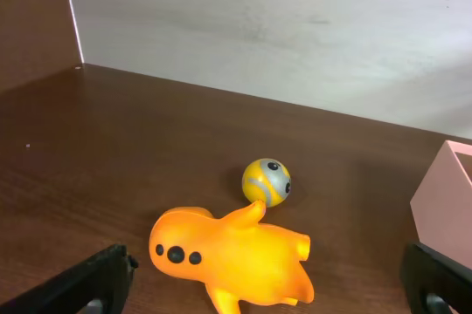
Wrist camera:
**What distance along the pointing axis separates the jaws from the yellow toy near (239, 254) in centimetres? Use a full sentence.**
Depth-wise, along the approach, the yellow toy near (239, 254) lies in front of the fingers by 9.5 cm.

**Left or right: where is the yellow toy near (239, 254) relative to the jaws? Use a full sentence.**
To grasp the yellow toy near (239, 254), the jaws have to slide left.

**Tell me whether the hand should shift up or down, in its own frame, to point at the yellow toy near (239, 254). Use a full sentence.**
To aim directly at the yellow toy near (239, 254), the end effector must shift, in its own frame, down.

